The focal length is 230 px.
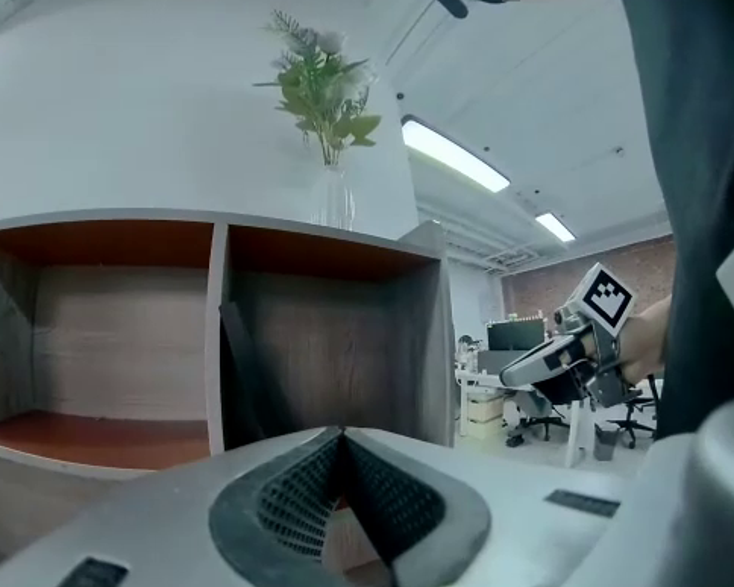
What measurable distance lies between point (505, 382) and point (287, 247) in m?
0.32

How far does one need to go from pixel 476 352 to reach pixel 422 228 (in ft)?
7.96

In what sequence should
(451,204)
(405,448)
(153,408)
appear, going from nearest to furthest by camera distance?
(405,448) → (153,408) → (451,204)

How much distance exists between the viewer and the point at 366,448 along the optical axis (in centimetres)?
8.4

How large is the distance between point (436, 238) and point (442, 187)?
2.61 meters

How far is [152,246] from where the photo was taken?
0.18 metres

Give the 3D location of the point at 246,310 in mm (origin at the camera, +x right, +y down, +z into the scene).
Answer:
(-160, 20, 279)

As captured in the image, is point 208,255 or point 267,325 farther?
point 267,325

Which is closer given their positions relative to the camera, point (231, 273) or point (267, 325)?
point (231, 273)

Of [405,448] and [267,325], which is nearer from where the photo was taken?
[405,448]

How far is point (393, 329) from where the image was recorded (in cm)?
37.0

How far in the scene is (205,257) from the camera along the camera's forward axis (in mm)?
231

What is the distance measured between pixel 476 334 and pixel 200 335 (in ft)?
15.32

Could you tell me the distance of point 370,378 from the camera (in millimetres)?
354

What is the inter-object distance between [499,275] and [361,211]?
537.1 centimetres

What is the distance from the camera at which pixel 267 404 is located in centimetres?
14.0

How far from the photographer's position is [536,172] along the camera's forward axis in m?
2.16

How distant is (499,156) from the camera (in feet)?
6.62

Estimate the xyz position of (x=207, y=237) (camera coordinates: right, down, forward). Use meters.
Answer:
(-0.151, -0.057, 0.188)

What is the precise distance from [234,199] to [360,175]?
0.792ft

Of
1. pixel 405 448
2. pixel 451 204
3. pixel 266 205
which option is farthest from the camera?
pixel 451 204

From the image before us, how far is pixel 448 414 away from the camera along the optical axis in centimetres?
25.6

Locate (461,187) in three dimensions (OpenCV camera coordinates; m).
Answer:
(1.098, -1.229, 2.492)
